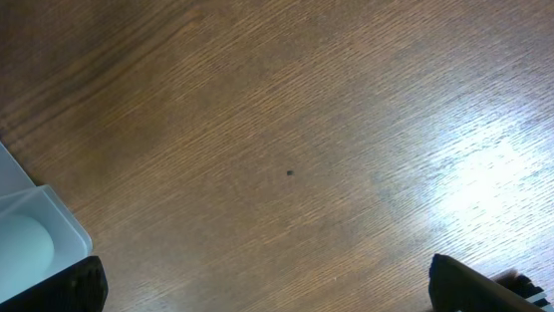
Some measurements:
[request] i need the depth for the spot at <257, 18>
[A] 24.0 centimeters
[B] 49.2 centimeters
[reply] [A]
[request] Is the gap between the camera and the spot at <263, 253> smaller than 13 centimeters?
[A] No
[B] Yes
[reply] [A]
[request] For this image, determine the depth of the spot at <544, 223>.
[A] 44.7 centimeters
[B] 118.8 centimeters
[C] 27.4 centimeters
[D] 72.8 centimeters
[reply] [C]
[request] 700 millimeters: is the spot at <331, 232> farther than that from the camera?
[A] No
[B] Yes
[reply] [A]
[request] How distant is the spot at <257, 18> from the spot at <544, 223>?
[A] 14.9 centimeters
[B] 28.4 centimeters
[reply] [B]
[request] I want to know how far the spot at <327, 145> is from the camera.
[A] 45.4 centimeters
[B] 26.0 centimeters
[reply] [B]
